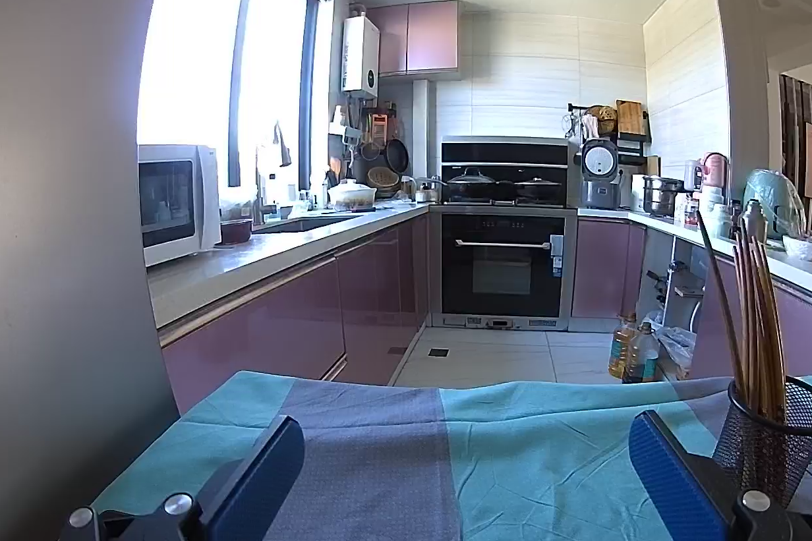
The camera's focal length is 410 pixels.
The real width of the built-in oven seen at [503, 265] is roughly 0.9 m.
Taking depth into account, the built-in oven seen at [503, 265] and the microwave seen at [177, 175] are 2.0 m apart.
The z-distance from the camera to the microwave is 0.7 m.
